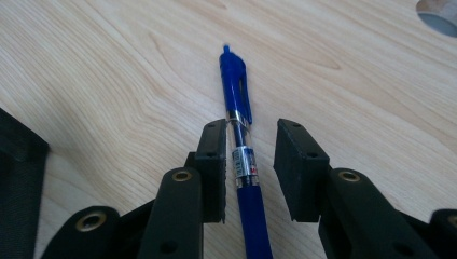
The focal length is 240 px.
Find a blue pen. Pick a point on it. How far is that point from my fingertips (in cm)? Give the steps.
Where the fingertips would meet: pixel (246, 142), depth ≈ 11.2 cm
Blue pen: pixel (249, 202), depth ≈ 10.9 cm
Ahead = object depth - fingertip depth = 10.9 - 11.2 = -0.3 cm
Right of the fingertips ≈ 0.1 cm
Down from the fingertips ≈ 2.8 cm
Distance = √(ahead² + right² + down²) = √((-0.3)² + 0.1² + 2.8²) = 2.8 cm
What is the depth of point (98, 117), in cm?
14.0
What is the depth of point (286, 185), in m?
0.09
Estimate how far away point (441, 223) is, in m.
0.06
